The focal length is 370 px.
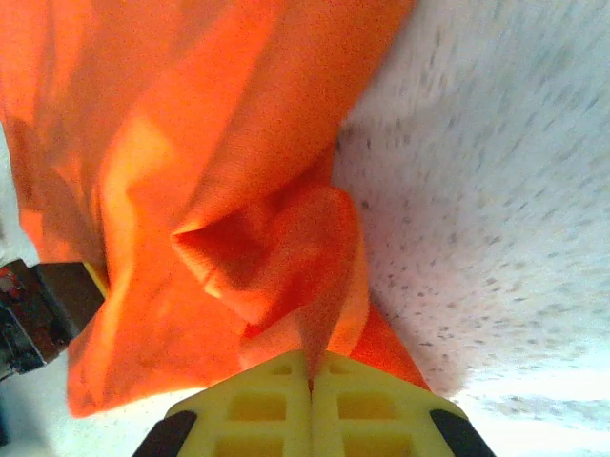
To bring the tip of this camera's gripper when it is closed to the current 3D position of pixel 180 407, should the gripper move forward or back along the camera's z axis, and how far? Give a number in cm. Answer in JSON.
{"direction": "back", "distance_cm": 2.8}

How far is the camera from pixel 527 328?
0.139m

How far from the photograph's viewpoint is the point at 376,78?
6.36 inches

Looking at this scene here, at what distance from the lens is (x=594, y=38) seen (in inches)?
4.64

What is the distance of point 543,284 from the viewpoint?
0.134 metres

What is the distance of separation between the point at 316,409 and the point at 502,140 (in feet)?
0.394

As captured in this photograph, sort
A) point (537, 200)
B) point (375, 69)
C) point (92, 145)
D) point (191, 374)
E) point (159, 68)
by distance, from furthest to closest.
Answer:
1. point (92, 145)
2. point (191, 374)
3. point (159, 68)
4. point (375, 69)
5. point (537, 200)

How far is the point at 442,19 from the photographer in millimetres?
143

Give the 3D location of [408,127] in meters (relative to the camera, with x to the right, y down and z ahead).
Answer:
(0.043, -0.044, 0.156)

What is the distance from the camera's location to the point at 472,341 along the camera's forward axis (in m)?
0.152

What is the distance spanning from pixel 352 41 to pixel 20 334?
254mm

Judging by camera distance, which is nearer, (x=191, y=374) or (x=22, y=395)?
(x=191, y=374)

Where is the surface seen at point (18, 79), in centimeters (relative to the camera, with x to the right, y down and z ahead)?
(-28.9, -15.4, 37.1)

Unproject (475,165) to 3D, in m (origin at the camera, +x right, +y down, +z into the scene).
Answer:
(0.065, -0.026, 0.143)

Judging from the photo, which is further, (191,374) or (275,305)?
(191,374)

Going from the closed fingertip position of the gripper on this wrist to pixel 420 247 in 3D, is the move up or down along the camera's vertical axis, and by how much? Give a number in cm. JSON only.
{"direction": "up", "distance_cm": 2.8}

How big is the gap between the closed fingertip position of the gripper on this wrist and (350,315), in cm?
4.9

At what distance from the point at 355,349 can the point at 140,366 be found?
0.222 meters

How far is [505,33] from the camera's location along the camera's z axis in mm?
131

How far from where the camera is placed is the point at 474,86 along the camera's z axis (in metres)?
0.140

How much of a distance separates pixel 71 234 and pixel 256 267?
0.864ft

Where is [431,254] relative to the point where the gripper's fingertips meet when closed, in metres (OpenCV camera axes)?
(0.051, -0.025, 0.064)

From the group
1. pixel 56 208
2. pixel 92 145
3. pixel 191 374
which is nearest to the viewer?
pixel 191 374

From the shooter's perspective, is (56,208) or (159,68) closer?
(159,68)

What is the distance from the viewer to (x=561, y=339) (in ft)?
0.437

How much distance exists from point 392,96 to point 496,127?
4.4cm

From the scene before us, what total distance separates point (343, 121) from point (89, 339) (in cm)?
30.8
